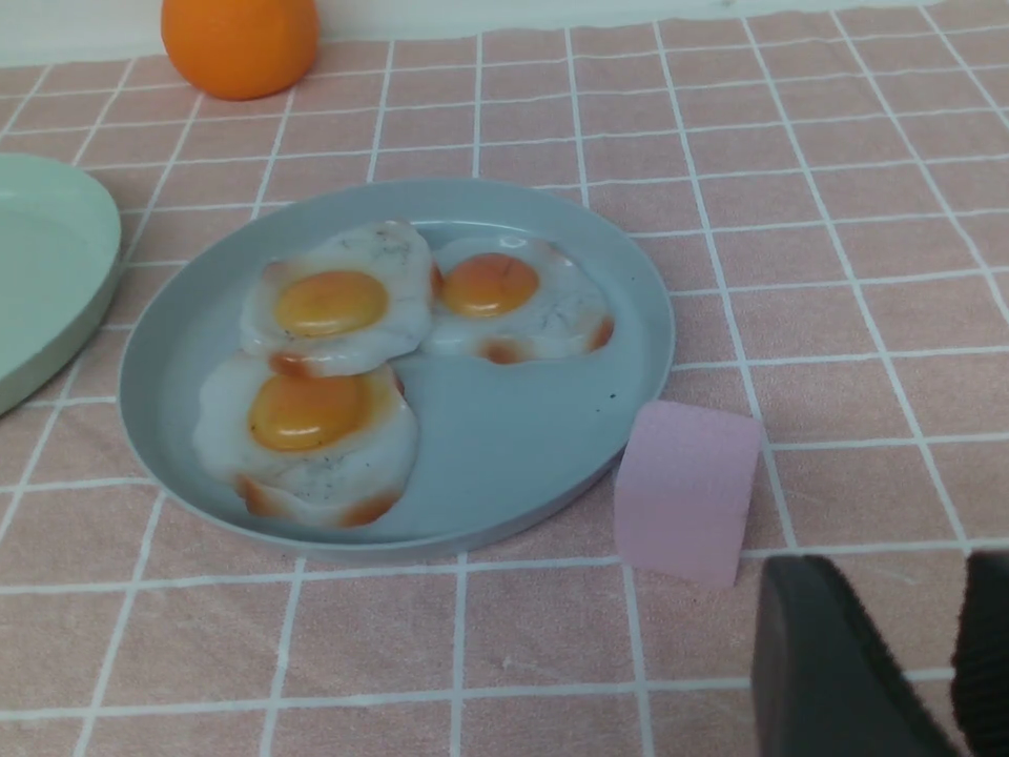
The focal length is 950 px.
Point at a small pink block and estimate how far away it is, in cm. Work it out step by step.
Pixel: (686, 490)
Edges: (666, 574), (699, 406)
Size in pixels = sqrt((699 - 666)^2 + (574 - 406)^2) = 171 px
Physical size: about 4.8 cm
Depth = focal length * physical size / size in pixels = 950 * 4.8 / 171 = 26.7 cm
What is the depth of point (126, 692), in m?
0.255
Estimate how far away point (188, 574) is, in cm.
28.0
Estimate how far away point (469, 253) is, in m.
0.374
